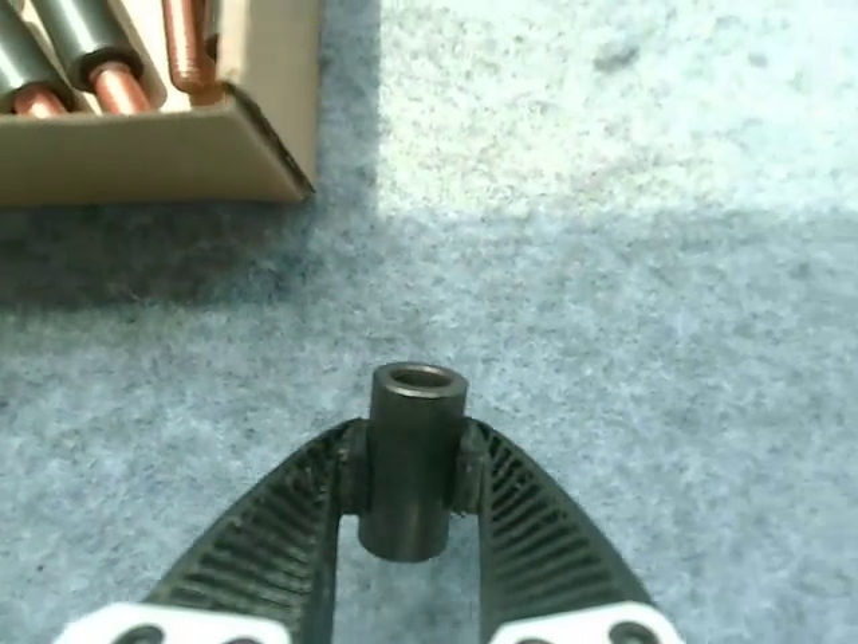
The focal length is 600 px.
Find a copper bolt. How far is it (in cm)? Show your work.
Location: (117, 90)
Edge pixels: (99, 101), (137, 81)
Span in pixels = √((137 − 99)² + (101 − 81)²) = 43 px
Real span ≈ 1.0 cm
Distance from the camera = focal length × real span / span in pixels = 600 × 1.0 / 43 = 14.0 cm
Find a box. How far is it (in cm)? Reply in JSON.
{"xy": [246, 148], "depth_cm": 11.9}
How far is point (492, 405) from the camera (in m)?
0.145
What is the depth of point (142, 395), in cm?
14.9
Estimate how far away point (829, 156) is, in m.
0.150
